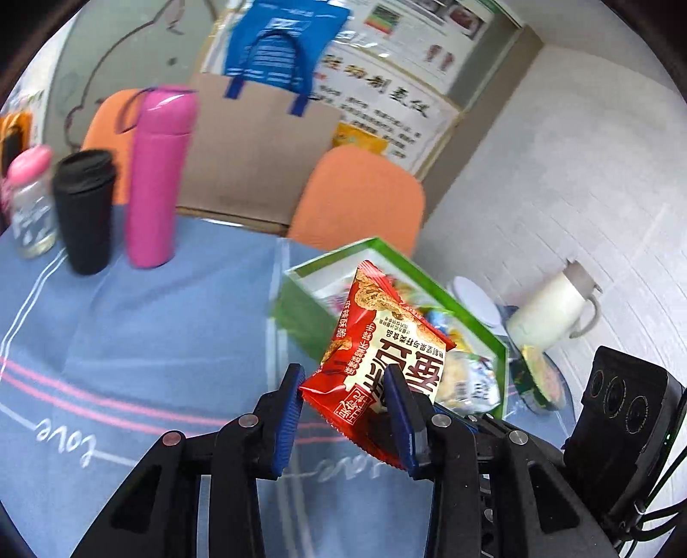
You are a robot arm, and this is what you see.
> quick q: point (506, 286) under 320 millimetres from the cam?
No
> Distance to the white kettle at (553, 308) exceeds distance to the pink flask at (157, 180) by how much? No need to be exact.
That's about 282 millimetres.
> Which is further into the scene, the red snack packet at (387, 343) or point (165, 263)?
Point (165, 263).
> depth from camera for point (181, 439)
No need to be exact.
Depth: 63 millimetres.
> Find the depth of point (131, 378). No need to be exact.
Maybe 162 millimetres.
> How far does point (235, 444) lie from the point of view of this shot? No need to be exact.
63 millimetres.
